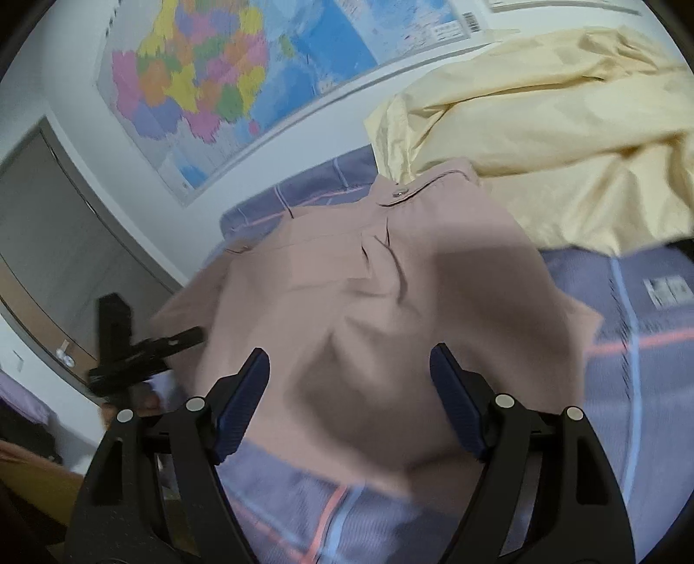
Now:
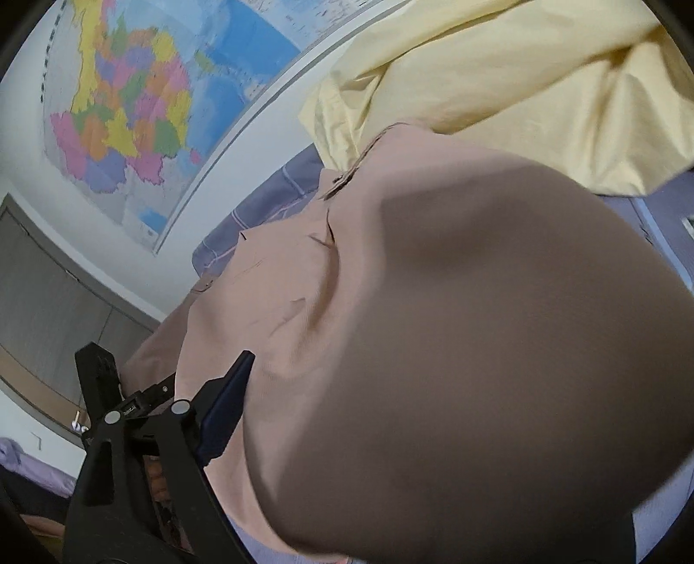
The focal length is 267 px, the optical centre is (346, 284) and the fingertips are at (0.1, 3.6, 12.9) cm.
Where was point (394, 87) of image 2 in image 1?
[454, 127]
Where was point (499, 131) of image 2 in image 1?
[523, 187]
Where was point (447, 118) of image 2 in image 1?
[489, 166]
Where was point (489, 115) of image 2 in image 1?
[519, 172]
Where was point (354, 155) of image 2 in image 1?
[406, 170]
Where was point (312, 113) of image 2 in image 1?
[378, 122]
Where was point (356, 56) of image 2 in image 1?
[429, 88]
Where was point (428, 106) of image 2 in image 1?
[477, 153]
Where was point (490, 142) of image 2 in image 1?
[515, 195]
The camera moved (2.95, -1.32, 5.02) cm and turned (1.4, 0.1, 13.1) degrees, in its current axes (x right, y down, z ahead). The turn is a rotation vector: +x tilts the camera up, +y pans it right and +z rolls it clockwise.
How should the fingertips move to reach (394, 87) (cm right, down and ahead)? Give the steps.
Match in image 1: (454, 127)
Lens distortion: large, but it has little effect on this depth
Corrected for the turn = (454, 127) rotated by (-1.4, -0.1, -13.1) degrees = (415, 116)
Parallax in y = 116 − 87 = 29 px
Pixels from centre = 116 − 284 = -168 px
Depth = (focal length × move down − pixels from centre × move ahead) ÷ parallax = (267 × (-1.32) − (-168) × 5.02) ÷ 29 = (-352.44 − (-843.36)) ÷ 29 = 490.92 ÷ 29 = 16.9 cm
Right of the camera ≈ 3.9 cm
Down from the camera ≈ -15.8 cm
From the fingertips = (right, down, depth) − fingertips = (3.9, -15.8, 16.9) − (0.1, 3.6, 12.9) = (3.8, -19.4, 4.0) cm
Is that point where the fingertips would close? no
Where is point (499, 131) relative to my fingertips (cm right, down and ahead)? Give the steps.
Match in image 1: (523, 187)
Lens distortion: large, but it has little effect on this depth
Corrected for the turn = (523, 187) rotated by (-1.4, -0.1, -13.1) degrees = (495, 157)
Parallax in y = 157 − 131 = 26 px
Pixels from centre = 157 − 284 = -127 px
Depth = (focal length × move down − pixels from centre × move ahead) ÷ parallax = (267 × (-1.32) − (-127) × 5.02) ÷ 26 = (-352.44 − (-637.54)) ÷ 26 = 285.1 ÷ 26 = 11.0 cm
Right of the camera ≈ 8.4 cm
Down from the camera ≈ -8.4 cm
From the fingertips = (right, down, depth) − fingertips = (8.4, -8.4, 11.0) − (0.1, 3.6, 12.9) = (8.3, -12.0, -1.9) cm
Is that point where the fingertips would close? no
